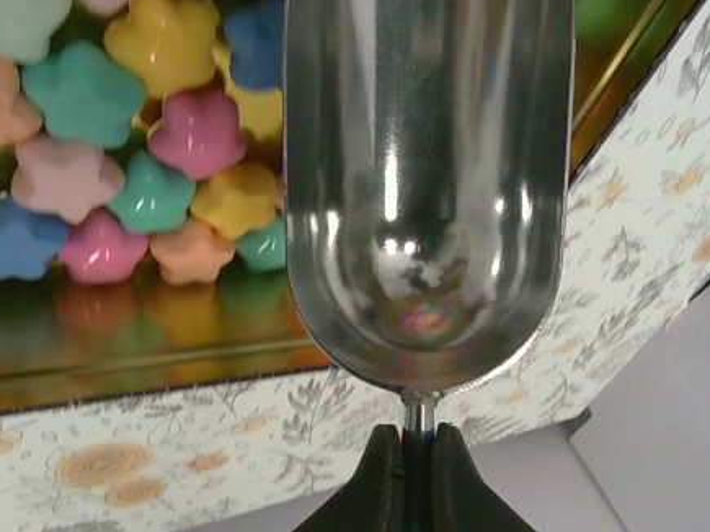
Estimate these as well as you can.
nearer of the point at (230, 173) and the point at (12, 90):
point at (12, 90)
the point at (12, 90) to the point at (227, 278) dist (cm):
8.6
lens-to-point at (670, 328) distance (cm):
46.4
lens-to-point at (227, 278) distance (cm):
21.3
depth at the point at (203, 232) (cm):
19.0
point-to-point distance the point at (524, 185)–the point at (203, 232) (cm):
9.6
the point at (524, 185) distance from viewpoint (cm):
13.6
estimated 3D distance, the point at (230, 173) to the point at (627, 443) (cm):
44.6
